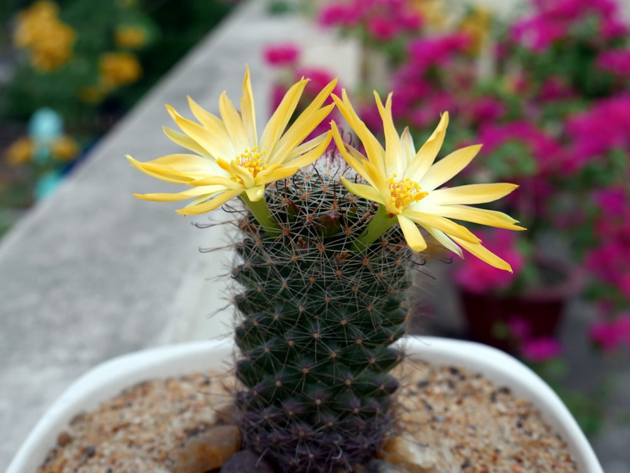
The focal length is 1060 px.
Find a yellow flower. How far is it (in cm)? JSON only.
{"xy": [239, 150], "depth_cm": 20.5}
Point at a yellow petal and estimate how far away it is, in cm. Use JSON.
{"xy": [474, 216], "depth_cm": 19.4}
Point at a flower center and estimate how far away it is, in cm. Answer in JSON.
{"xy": [405, 191], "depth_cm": 19.7}
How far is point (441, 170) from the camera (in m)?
0.204
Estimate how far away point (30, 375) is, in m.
0.275
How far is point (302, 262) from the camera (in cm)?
20.5
